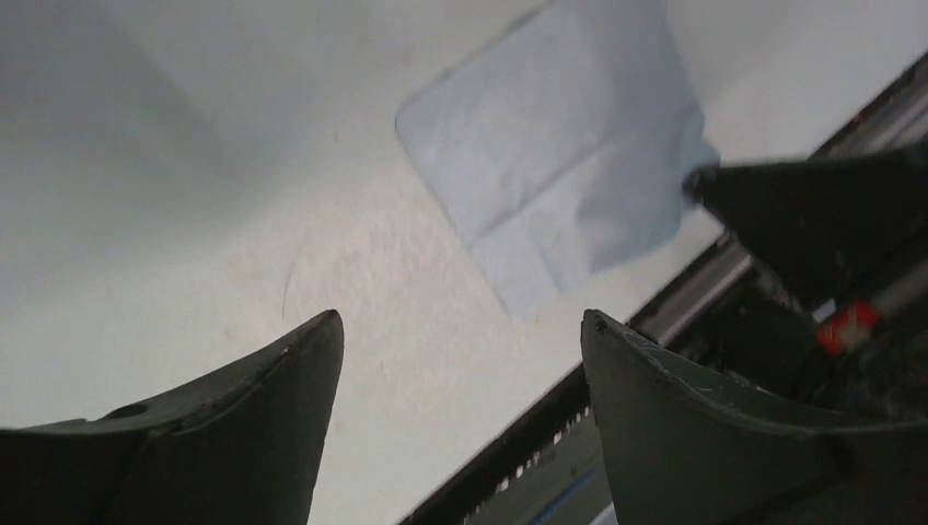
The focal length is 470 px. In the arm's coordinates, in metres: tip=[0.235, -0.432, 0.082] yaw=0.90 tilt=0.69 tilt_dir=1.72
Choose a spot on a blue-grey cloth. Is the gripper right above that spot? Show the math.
Blue-grey cloth: pixel (552, 133)
Where the gripper would land: (385, 252)
Error right in the image: about 0.086 m
Error up in the image: about 0.045 m
Image right, in the arm's axes = (cos(yaw), sin(yaw)) = (cos(0.90), sin(0.90)) = (0.622, 0.783)
Image up, in the arm's axes = (-sin(yaw), cos(yaw)) = (-0.783, 0.622)
Move = error right * image right + error up * image up = 0.086 * (0.622, 0.783) + 0.045 * (-0.783, 0.622) = (0.018, 0.095) m
New position = tip + move = (0.235, -0.432) + (0.018, 0.095) = (0.253, -0.337) m
Length of the move = sqrt(0.018^2 + 0.095^2) = 0.097 m
Lined up (within 0.02 m)? 0.097 >= 0.02, so no
